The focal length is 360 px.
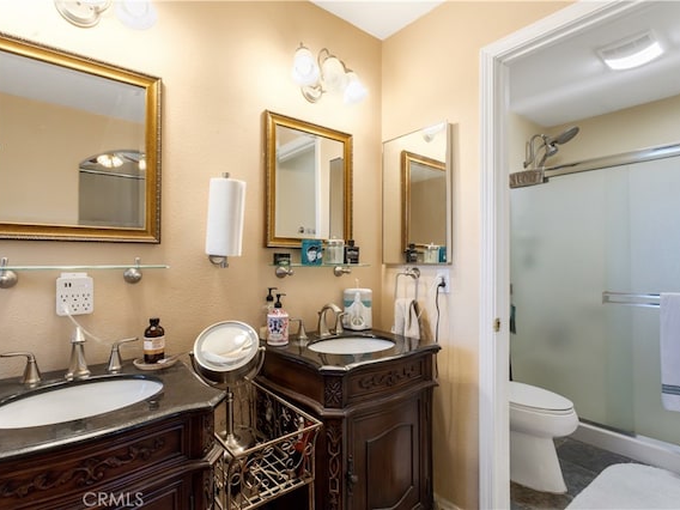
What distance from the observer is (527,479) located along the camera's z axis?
1.98 m

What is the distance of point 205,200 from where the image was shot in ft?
4.75

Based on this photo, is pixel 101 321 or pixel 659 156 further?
pixel 659 156

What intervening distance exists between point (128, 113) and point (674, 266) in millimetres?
3042

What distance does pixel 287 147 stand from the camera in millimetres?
1705

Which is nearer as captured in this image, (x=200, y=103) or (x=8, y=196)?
(x=8, y=196)

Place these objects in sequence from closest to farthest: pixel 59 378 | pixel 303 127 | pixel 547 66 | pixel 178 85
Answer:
pixel 59 378
pixel 178 85
pixel 303 127
pixel 547 66

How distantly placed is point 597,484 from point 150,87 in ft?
9.42

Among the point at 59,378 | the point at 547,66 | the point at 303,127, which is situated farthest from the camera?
the point at 547,66

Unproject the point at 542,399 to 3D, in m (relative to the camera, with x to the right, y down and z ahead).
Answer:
(1.16, 0.83, 2.09)

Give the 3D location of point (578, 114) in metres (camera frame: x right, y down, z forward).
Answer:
(1.74, -1.03, 2.67)

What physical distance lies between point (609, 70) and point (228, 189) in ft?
7.59

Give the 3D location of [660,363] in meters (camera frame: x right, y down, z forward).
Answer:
(2.01, 0.68, 2.30)

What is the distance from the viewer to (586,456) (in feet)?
7.48

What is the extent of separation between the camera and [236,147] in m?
1.54

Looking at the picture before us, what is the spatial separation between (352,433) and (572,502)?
1407 millimetres

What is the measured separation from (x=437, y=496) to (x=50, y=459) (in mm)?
1661

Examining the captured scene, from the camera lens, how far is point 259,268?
5.28 feet

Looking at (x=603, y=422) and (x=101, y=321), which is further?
(x=603, y=422)

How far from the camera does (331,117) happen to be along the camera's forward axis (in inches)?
73.5

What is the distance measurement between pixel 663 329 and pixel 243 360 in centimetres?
237

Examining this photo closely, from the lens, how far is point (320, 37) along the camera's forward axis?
184cm

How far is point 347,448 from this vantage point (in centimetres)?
123
